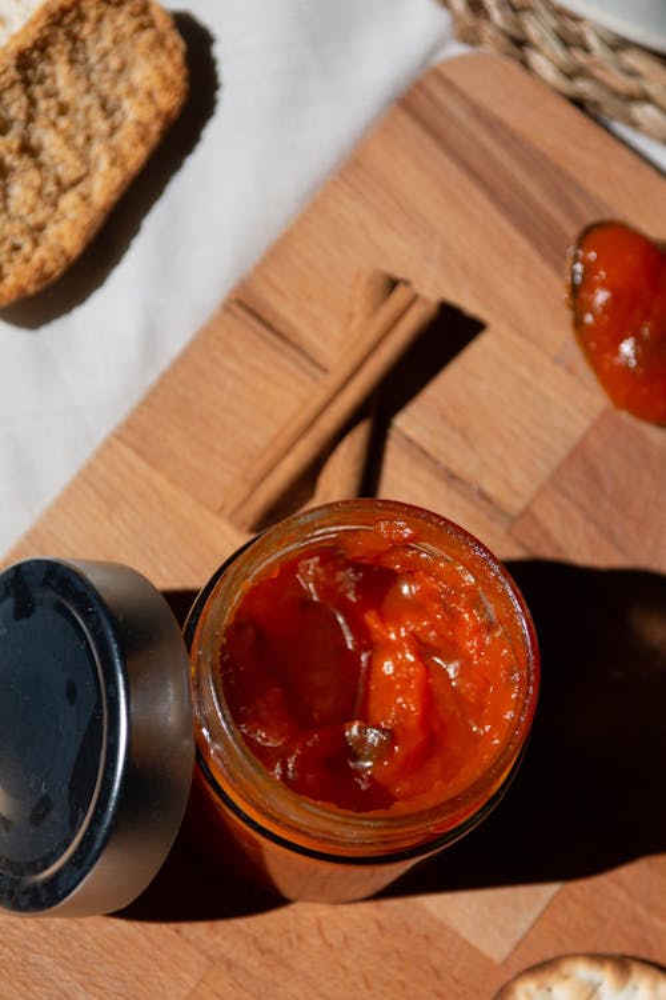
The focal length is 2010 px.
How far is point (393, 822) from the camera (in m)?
0.374
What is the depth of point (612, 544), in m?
0.455
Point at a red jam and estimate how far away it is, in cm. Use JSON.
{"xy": [369, 671], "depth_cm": 39.5}
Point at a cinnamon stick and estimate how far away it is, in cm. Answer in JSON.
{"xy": [331, 404], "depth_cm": 44.3}
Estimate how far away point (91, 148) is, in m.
0.462
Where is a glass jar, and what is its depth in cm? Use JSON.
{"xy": [373, 744], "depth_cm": 38.3}
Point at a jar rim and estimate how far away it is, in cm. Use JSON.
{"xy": [311, 808], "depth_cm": 37.1}
